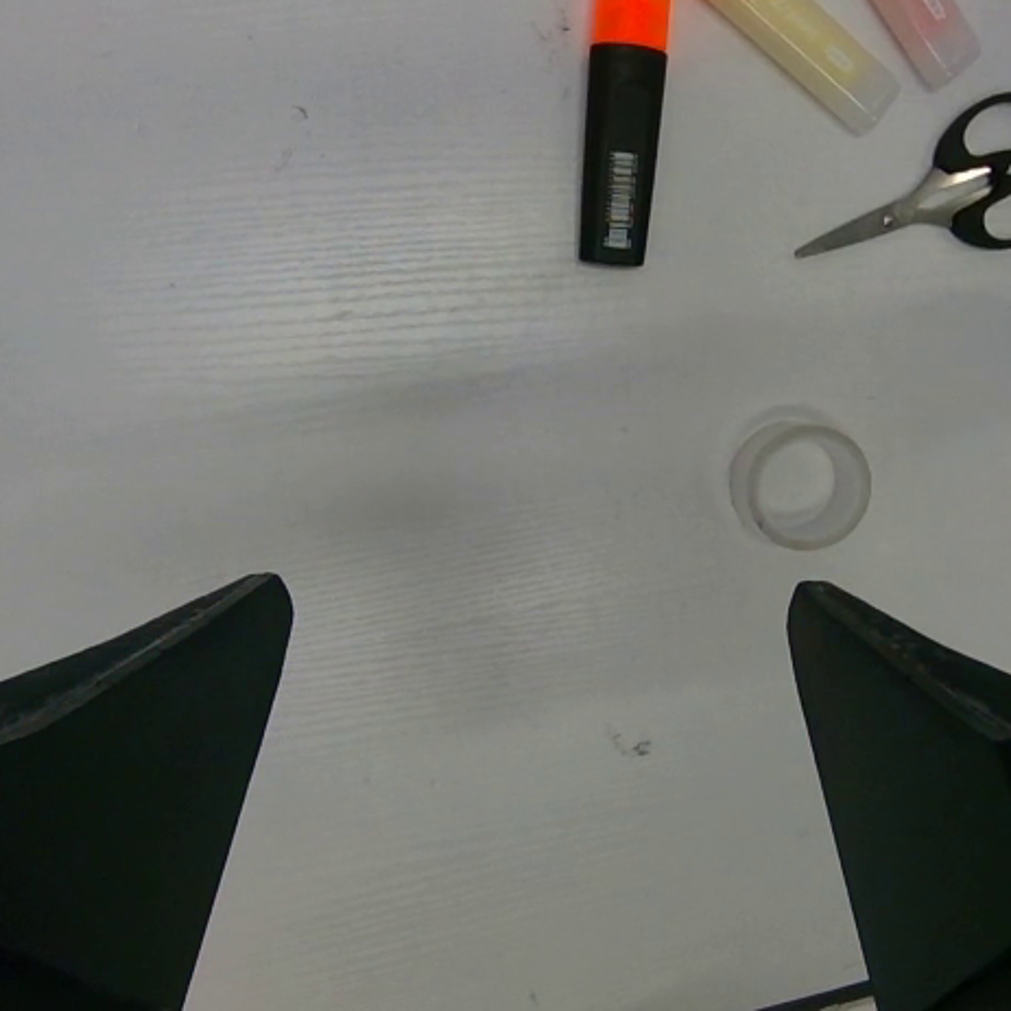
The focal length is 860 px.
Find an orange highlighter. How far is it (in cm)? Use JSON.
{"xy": [625, 60], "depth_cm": 28.9}
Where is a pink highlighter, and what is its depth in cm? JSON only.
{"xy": [907, 1], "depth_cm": 31.3}
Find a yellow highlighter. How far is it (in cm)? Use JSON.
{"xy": [765, 5], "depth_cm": 30.0}
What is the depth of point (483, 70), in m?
0.30
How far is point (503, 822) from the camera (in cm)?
34.3
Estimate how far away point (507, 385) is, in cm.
31.5
